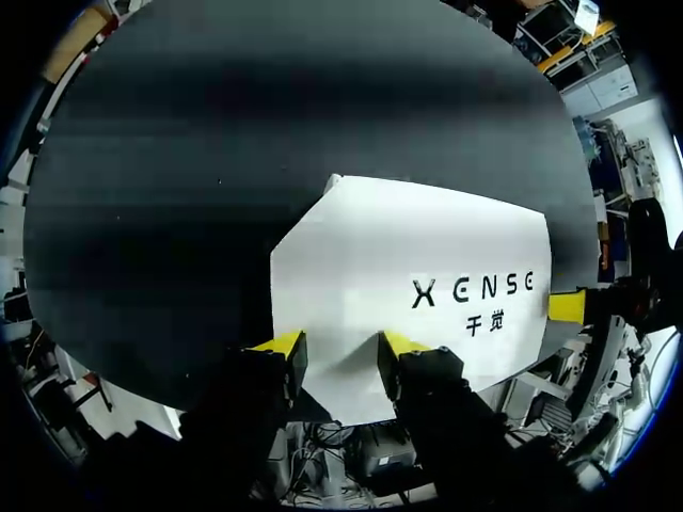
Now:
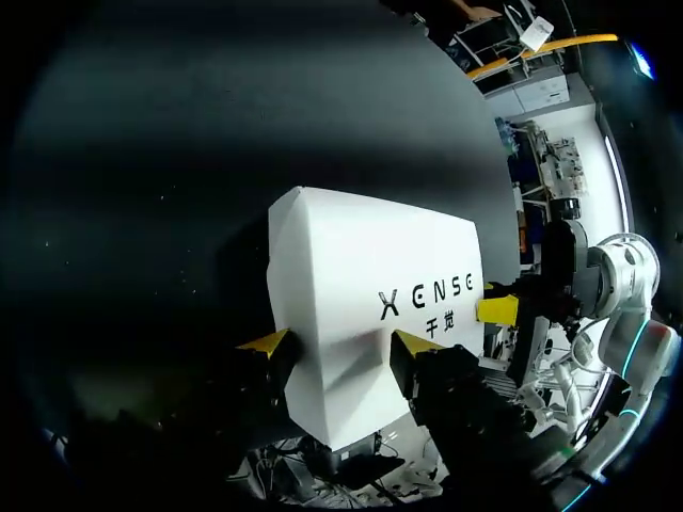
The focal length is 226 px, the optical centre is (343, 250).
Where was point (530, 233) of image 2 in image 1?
[613, 248]
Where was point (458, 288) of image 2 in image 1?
[514, 286]
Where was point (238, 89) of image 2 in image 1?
[286, 85]
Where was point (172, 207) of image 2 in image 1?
[225, 185]
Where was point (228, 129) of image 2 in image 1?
[278, 120]
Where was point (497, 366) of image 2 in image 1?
[559, 393]
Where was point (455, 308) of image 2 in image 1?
[507, 308]
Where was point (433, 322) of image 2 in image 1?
[476, 320]
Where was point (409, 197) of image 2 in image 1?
[468, 185]
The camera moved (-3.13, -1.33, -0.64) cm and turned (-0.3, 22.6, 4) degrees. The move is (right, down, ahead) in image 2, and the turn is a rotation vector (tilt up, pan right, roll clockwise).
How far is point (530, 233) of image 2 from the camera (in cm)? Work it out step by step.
Match in image 1: (613, 248)
Lens distortion: too large to triangulate
Depth ≈ 302.3 cm
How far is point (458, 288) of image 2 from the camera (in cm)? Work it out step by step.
Match in image 1: (514, 286)
Lens distortion: too large to triangulate
Depth ≈ 16.3 cm
